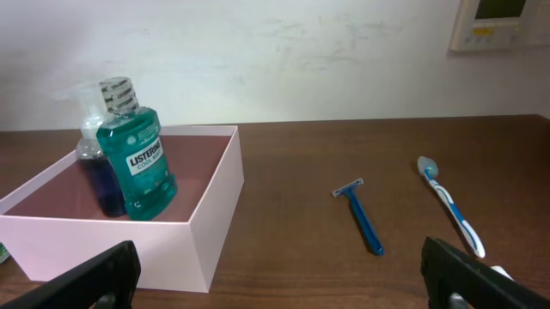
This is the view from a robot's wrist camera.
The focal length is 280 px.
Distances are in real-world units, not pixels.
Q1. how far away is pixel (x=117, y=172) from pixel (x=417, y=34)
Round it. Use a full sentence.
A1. The straight-line distance between pixel (x=417, y=34) and pixel (x=117, y=172) is 57 cm.

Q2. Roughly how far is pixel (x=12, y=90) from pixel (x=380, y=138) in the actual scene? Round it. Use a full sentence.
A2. From pixel (x=12, y=90) to pixel (x=380, y=138) it is 79 cm.

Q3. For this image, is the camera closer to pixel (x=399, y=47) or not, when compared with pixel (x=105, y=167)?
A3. no

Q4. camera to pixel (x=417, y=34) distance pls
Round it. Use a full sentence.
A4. The z-distance from the camera to pixel (x=417, y=34) is 53 cm.

